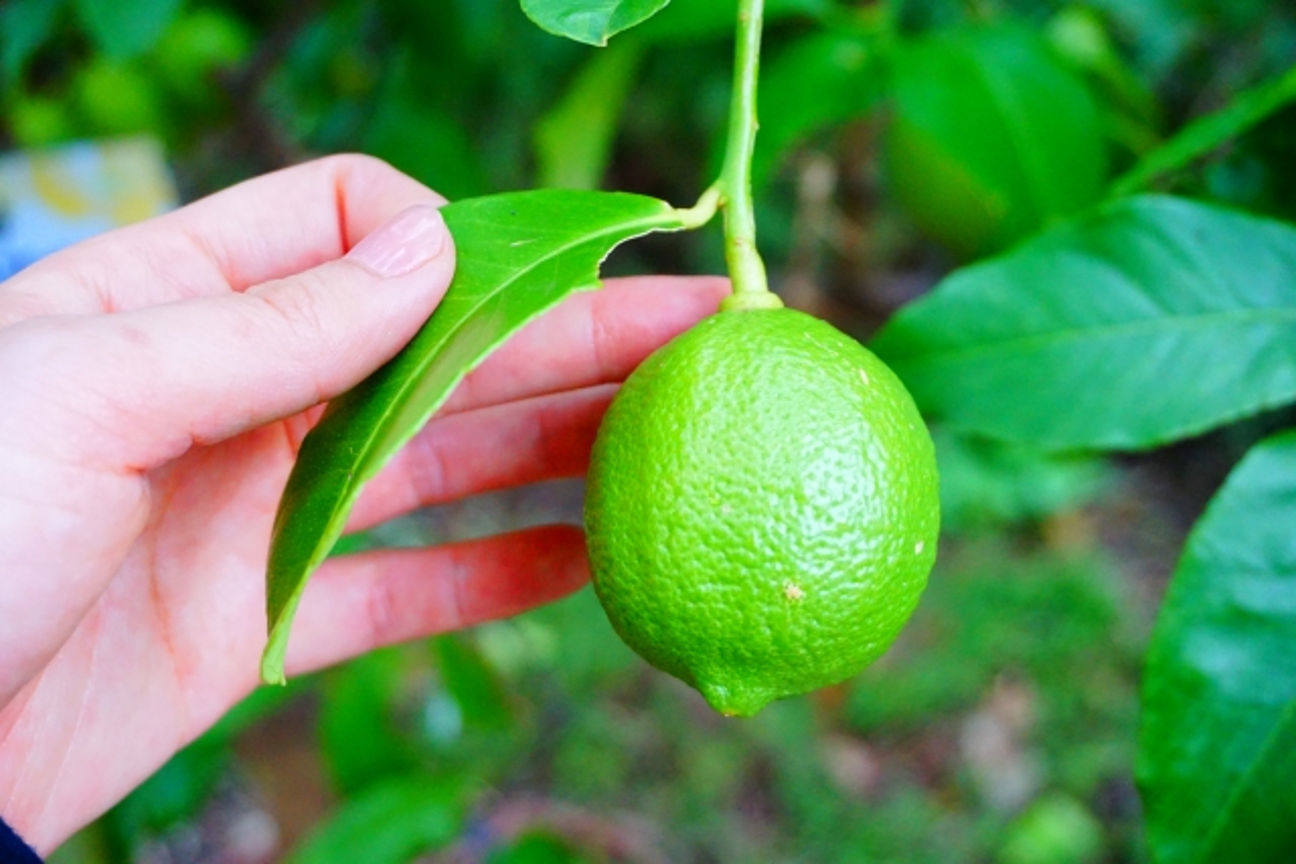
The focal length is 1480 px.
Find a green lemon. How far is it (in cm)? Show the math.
Location: (760, 508)
Opposite edges: (740, 715), (780, 310)
Apparent span = √((780 - 740)² + (715 - 310)²) = 407 px
Physical span ≈ 6.7 cm
Distance from the camera = focal length × physical span / apparent span = 1480 × 6.7 / 407 = 24.4 cm
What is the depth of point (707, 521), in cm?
23.9
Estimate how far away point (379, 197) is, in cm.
31.6
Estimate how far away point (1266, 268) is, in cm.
29.0
